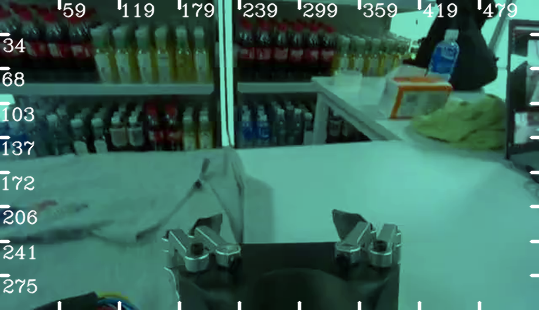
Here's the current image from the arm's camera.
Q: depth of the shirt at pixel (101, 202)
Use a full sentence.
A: Looking through the camera, the shirt at pixel (101, 202) is about 34.3cm away.
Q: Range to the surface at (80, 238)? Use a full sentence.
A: Seen from the camera, the surface at (80, 238) lies at a depth of 29.0cm.
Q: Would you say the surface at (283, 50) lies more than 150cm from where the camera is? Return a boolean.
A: False
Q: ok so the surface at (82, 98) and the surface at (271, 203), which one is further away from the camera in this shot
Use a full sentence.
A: Between the surface at (82, 98) and the surface at (271, 203), the one lying at greater depth is the surface at (82, 98).
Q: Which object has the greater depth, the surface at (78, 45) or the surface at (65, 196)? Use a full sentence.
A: Of the pair the surface at (78, 45) and the surface at (65, 196), the one farther out is the surface at (78, 45).
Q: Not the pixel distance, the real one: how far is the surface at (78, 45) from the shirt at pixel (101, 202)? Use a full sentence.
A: The distance of the surface at (78, 45) from the shirt at pixel (101, 202) is about 94.6cm.
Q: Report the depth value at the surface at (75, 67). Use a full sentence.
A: The range from the camera to the surface at (75, 67) is 104.5cm.
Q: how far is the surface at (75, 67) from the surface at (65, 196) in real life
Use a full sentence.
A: The actual distance between the surface at (65, 196) and the surface at (75, 67) is close to 93.1cm.
